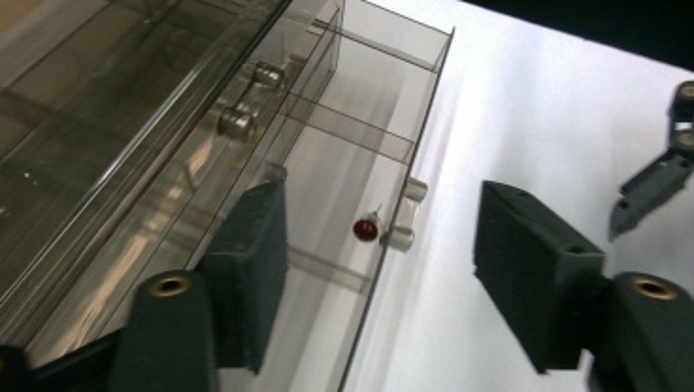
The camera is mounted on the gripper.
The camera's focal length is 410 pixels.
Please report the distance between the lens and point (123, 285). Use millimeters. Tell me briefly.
Point (123, 285) sits about 113 mm away.

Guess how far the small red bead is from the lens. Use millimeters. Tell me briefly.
176 mm or so.

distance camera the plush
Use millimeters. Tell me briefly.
I'd need a view that shows the plush, and this one doesn't.

